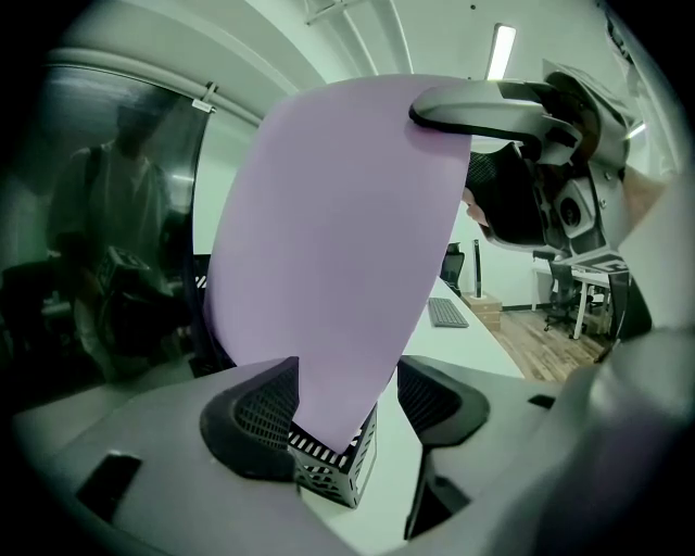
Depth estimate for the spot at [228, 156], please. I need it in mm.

approx. 464 mm

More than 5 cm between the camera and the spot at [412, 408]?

yep

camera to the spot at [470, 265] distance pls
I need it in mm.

approx. 2235 mm

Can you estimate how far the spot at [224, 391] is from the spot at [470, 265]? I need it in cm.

approx. 295.0 cm

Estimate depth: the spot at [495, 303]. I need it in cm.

approx. 170.1 cm

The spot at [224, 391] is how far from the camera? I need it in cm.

approx. 4.3 cm

